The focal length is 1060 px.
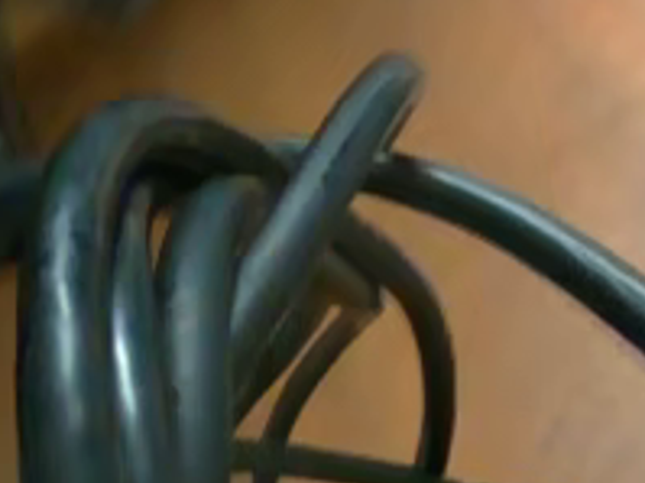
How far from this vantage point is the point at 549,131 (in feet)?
1.71

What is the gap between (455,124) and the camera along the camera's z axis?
0.56 metres

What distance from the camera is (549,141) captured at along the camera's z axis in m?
0.52

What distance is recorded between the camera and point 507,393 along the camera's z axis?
448 mm

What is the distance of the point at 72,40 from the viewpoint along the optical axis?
0.82 m

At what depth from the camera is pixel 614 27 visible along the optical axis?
0.54 m

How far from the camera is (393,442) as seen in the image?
1.507 feet

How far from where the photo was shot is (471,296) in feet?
1.59
